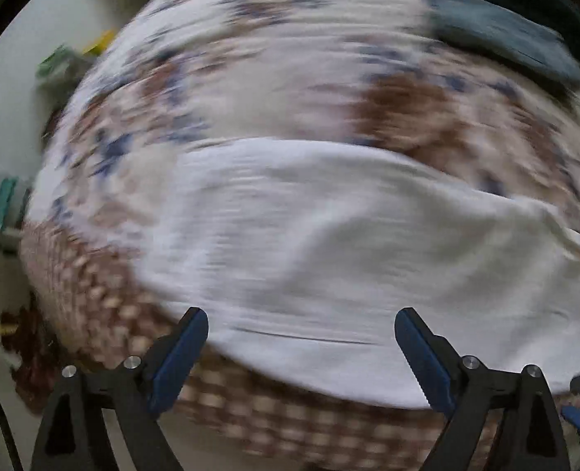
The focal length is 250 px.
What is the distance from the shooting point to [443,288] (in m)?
0.193

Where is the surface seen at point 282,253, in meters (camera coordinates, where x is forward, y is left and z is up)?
(0.222, 0.006, -0.016)

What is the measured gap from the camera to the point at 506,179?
203 mm

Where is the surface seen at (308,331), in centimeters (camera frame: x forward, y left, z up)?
(20.7, -1.5, -8.3)

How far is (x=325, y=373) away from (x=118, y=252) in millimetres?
296

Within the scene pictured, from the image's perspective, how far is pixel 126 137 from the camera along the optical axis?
1.120 ft

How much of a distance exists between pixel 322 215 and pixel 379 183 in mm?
57

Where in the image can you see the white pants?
[319, 247]

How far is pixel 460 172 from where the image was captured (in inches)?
8.35

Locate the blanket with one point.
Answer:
[282,61]

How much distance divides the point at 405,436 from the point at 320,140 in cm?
32.7

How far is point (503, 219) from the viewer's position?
16.4cm

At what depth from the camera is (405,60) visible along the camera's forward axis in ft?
0.838

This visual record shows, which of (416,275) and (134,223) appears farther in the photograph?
(134,223)

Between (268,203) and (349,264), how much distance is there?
90 mm

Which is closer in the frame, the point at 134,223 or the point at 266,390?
the point at 266,390

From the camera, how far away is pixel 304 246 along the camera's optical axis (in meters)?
0.219

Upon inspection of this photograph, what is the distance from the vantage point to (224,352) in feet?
0.679
